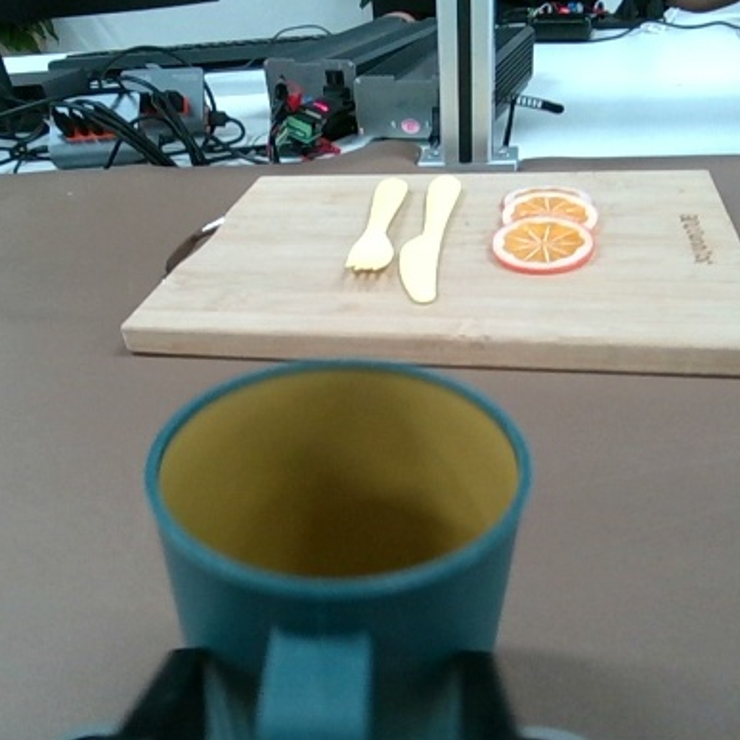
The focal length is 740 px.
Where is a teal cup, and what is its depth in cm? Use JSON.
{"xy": [339, 498], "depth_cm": 19.8}
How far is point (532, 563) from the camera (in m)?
0.262
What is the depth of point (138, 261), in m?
0.510
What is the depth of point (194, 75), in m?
0.788
